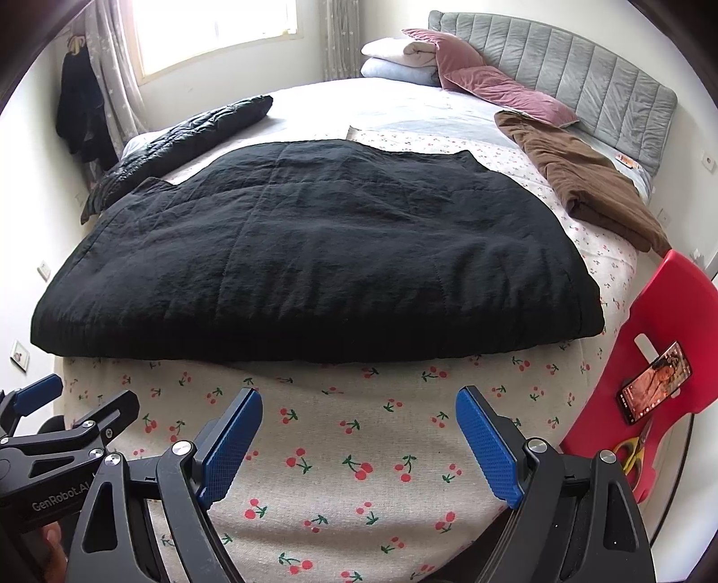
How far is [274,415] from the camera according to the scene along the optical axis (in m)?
0.166

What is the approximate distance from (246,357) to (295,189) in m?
0.164

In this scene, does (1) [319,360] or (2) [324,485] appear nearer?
(2) [324,485]

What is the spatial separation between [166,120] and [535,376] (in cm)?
251.3

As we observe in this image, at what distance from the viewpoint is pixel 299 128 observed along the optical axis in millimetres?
571

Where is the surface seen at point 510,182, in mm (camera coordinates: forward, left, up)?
(285, -186, 163)

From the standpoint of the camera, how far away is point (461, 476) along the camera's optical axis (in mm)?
144

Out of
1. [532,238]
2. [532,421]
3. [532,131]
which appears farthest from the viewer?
[532,131]

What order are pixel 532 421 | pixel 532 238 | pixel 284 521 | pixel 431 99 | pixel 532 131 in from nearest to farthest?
pixel 284 521, pixel 532 421, pixel 532 238, pixel 532 131, pixel 431 99

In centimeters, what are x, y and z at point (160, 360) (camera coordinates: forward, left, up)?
(18.4, 16.5, -3.9)

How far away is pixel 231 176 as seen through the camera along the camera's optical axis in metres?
0.272

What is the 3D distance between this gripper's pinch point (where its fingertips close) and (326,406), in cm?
5.4

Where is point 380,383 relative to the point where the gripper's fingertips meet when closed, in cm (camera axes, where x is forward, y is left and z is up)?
(5.3, -1.2, -1.0)

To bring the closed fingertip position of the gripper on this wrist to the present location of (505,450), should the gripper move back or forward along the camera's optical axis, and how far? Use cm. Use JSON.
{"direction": "back", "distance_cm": 5.7}

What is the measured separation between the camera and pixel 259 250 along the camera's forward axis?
19.2 cm

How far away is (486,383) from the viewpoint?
18.7 centimetres

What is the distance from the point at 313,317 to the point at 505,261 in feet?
0.480

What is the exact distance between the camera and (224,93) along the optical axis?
150.1cm

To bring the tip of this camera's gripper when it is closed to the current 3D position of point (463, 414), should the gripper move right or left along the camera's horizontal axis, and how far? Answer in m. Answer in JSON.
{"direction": "right", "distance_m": 0.043}

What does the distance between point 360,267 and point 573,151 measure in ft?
2.468

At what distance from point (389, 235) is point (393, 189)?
0.282 feet

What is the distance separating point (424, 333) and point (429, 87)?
1583 millimetres

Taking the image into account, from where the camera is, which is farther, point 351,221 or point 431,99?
point 431,99

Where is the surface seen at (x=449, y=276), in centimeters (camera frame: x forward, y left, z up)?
(18.1, -6.0, 2.5)

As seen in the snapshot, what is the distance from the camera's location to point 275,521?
0.410ft

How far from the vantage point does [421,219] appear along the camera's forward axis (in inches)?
9.32
